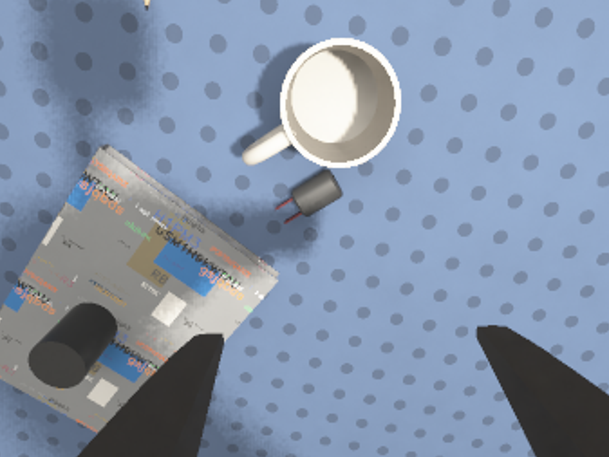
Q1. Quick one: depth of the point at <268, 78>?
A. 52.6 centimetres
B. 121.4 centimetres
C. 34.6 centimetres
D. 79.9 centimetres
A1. C. 34.6 centimetres

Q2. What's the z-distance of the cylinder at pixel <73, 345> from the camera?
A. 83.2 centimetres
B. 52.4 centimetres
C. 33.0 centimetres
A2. C. 33.0 centimetres

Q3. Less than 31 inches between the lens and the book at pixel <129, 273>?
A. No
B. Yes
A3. B. Yes

